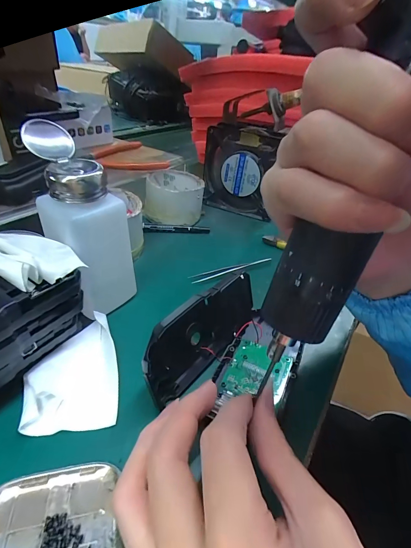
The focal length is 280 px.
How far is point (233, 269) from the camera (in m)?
0.32
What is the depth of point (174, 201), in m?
0.38
